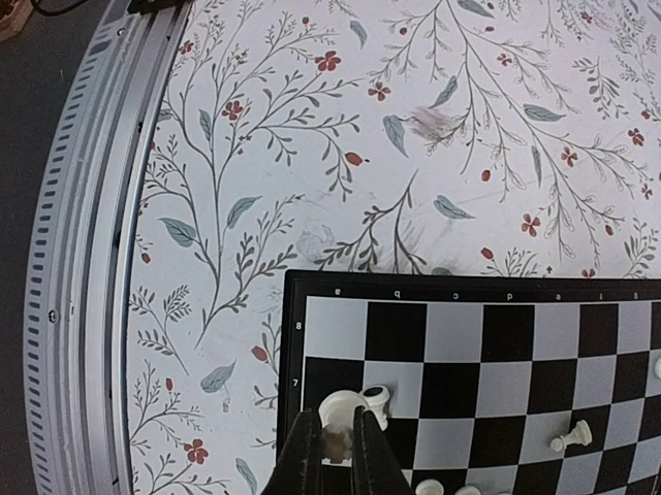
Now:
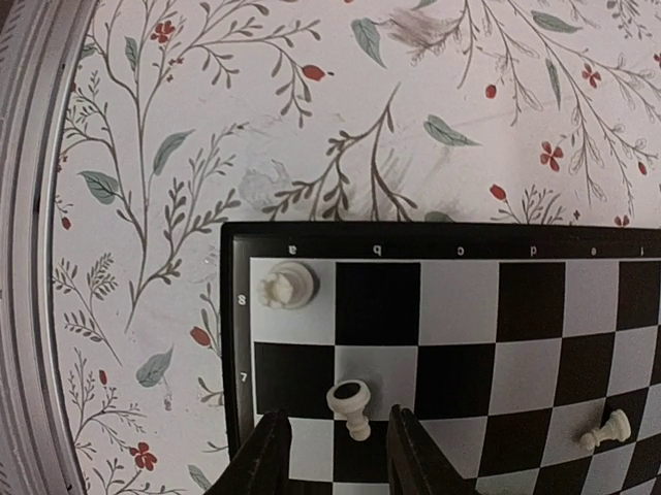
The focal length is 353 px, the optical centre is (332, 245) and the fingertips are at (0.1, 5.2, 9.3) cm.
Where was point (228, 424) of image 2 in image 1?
[279, 419]
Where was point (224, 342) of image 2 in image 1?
[282, 356]
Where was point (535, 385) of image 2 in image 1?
[512, 396]
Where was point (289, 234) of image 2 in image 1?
[336, 280]
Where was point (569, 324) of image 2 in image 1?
[538, 351]
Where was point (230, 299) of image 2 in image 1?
[290, 325]
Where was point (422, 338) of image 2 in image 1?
[427, 357]
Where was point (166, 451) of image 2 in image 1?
[218, 446]
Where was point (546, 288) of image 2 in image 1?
[520, 324]
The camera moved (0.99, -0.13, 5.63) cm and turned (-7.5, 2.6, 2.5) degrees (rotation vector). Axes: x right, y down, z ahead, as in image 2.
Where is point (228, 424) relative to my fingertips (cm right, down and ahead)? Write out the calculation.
Same point in image 1: (279, 419)
Lens distortion: large, but it has little effect on this depth
With the camera's turn undone = (279, 419) rotated by (7.5, -2.6, -2.5) degrees = (272, 368)
Parallax in y = 368 - 424 = -56 px
Pixels from centre = 368 - 245 = 123 px
Depth = (focal length · move down - pixels from centre · move ahead) / parallax = (353 · (-0.13) - 123 · 5.63) / (-56) = (-45.89 - 692.49) / (-56) = -738.38 / (-56) = 13.2 cm
Right of the camera ≈ -4.4 cm
Down from the camera ≈ 7.6 cm
From the fingertips = (right, down, depth) - fingertips = (-4.4, 7.6, 13.2) - (0.1, 5.2, 9.3) = (-4.5, 2.4, 3.9) cm
Between the fingers? no
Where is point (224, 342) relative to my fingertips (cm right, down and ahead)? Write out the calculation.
Same point in image 1: (282, 356)
Lens distortion: too large to triangulate
Depth ≈ 13.3 cm
Right of the camera ≈ -4.3 cm
Down from the camera ≈ 3.9 cm
From the fingertips = (right, down, depth) - fingertips = (-4.3, 3.9, 13.3) - (0.1, 5.2, 9.3) = (-4.4, -1.3, 4.0) cm
Between the fingers? no
